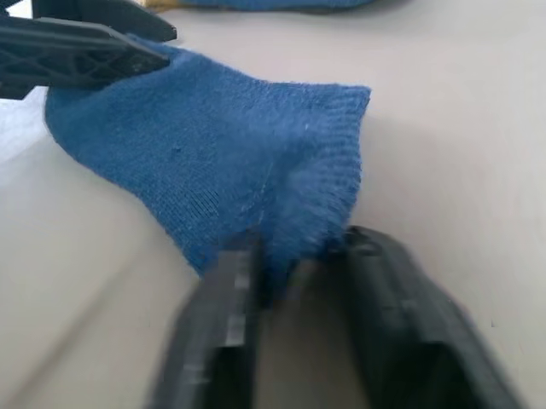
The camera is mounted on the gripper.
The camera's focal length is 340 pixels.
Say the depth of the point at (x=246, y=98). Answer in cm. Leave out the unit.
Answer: 13.7
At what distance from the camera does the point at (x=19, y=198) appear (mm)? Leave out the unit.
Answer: 144
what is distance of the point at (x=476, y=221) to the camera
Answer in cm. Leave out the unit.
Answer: 9.7
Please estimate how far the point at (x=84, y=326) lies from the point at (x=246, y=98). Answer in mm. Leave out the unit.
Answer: 100
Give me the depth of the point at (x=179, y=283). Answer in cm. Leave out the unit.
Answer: 10.1
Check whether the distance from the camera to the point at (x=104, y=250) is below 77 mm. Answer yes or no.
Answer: no
